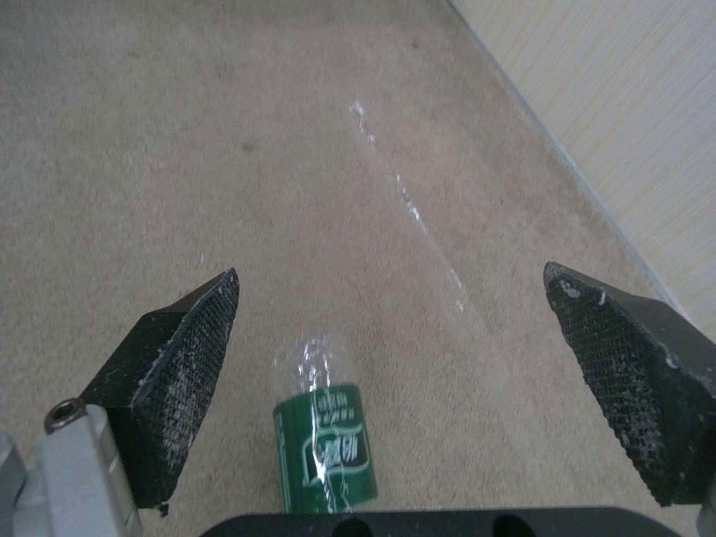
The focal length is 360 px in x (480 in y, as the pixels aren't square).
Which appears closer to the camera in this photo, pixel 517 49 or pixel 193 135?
pixel 193 135

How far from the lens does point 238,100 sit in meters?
0.36

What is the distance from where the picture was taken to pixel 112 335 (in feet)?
0.75

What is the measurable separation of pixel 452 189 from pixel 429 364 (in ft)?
0.64

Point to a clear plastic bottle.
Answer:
(322, 428)

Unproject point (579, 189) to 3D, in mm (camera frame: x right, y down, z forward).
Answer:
(373, -103, 614)

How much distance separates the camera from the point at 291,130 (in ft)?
1.23

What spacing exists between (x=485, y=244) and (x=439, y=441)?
0.21 meters

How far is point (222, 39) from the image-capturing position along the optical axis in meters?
0.39

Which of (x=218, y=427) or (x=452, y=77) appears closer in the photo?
(x=218, y=427)

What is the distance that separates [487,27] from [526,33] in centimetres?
8.0

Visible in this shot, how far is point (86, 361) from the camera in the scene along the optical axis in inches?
8.58

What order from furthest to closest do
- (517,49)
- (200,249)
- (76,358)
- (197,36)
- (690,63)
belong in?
(517,49) → (690,63) → (197,36) → (200,249) → (76,358)

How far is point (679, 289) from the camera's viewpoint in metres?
0.59

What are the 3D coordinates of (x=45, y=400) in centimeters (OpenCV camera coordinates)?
(-17.6, 5.5, 20.3)

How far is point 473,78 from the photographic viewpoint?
0.61 metres

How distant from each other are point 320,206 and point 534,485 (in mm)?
269

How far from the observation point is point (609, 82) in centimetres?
59.6
